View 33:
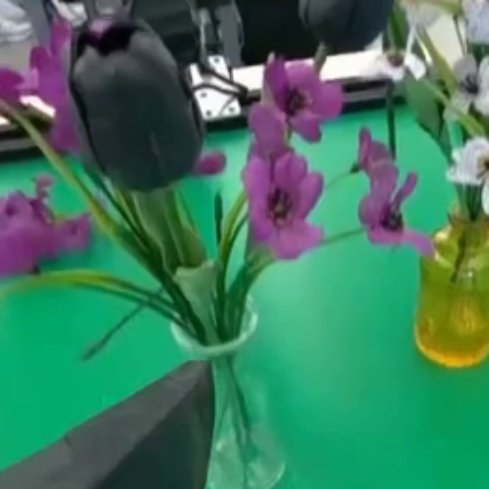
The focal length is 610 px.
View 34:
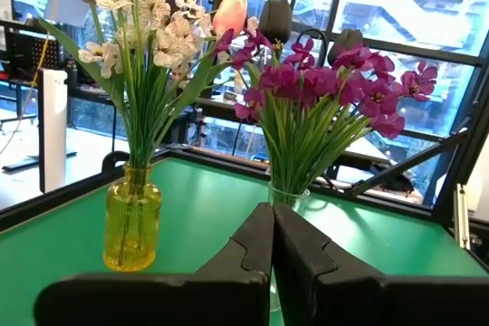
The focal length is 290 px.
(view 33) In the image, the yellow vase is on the right.
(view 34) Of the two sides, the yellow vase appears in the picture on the left.
